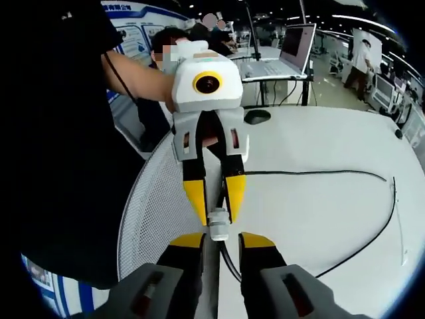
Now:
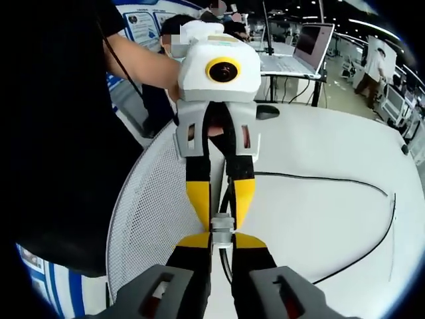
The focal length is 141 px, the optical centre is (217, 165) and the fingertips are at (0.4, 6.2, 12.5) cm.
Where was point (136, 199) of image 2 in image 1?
[142, 208]
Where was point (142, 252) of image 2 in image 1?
[152, 258]
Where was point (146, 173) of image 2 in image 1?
[150, 183]
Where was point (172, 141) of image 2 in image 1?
[171, 149]
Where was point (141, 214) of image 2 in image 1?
[148, 221]
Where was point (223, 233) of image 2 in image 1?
[219, 226]
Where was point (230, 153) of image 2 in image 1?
[222, 155]
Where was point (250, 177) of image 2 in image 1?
[240, 173]
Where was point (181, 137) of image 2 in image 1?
[178, 144]
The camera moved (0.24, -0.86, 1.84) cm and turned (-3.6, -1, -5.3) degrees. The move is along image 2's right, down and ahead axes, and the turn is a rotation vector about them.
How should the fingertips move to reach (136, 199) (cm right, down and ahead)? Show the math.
Same point in image 1: (142, 208)
Lens distortion: too large to triangulate
Estimated depth ~ 20.1 cm
Right of the camera ~ -13.5 cm
Down from the camera ~ 5.6 cm
From the fingertips = (right, down, depth) - fingertips = (-13.5, 5.6, 20.1) - (0.4, 6.2, 12.5) = (-13.9, -0.6, 7.6) cm
Between the fingers? no
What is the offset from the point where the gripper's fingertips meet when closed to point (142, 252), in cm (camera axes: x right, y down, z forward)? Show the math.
Same point in image 1: (152, 258)
Lens distortion: too large to triangulate
Estimated depth ~ 17.2 cm
Right of the camera ~ -12.2 cm
Down from the camera ~ 14.1 cm
From the fingertips = (right, down, depth) - fingertips = (-12.2, 14.1, 17.2) - (0.4, 6.2, 12.5) = (-12.6, 7.9, 4.7) cm
Between the fingers? no
